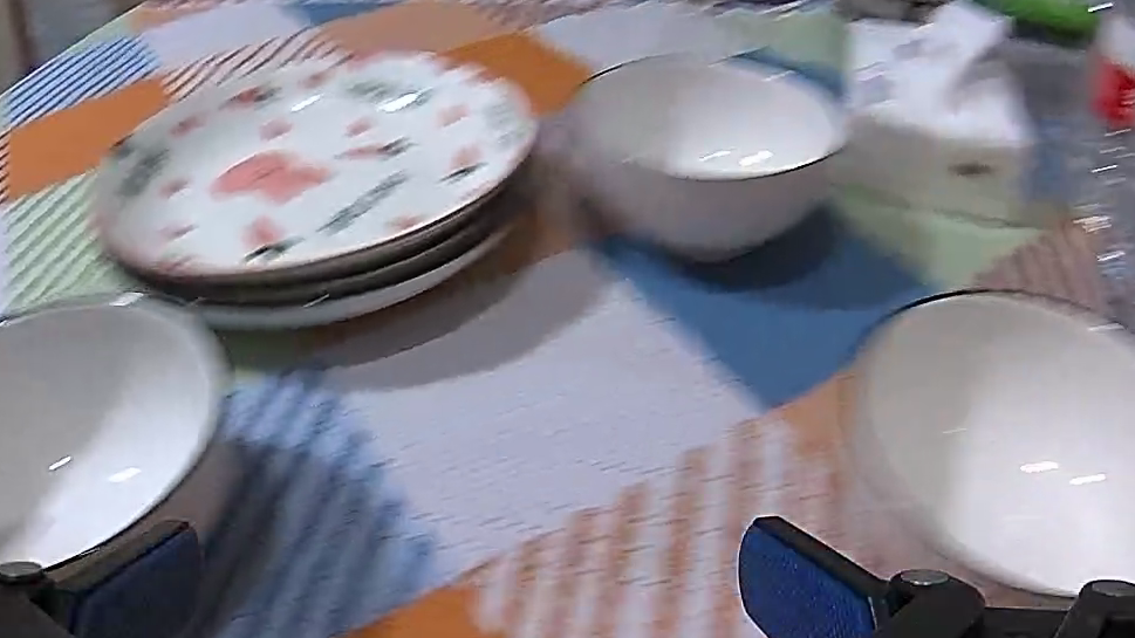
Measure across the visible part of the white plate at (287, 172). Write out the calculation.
Real span ~ 20.1 cm
Edge pixels: (93, 205), (536, 131)
Span in pixels = sqrt((536 - 93)**2 + (205 - 131)**2) = 449 px
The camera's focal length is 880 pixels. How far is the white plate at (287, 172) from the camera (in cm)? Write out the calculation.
Distance = focal length * real span / span in pixels = 880 * 20.1 / 449 = 39.4 cm
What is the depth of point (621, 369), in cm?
32.8
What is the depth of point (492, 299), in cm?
36.8
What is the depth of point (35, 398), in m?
0.280
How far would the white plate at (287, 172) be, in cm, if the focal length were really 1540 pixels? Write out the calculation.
Distance = focal length * real span / span in pixels = 1540 * 20.1 / 449 = 68.9 cm
